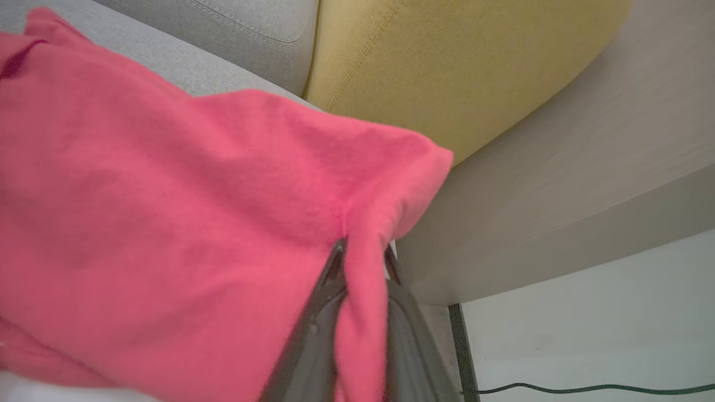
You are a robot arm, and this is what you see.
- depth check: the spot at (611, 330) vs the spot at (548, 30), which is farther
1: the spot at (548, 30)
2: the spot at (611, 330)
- 2
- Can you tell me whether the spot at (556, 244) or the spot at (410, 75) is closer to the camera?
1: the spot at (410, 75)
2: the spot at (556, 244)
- 1
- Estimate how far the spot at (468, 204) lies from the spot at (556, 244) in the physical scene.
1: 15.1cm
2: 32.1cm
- 1
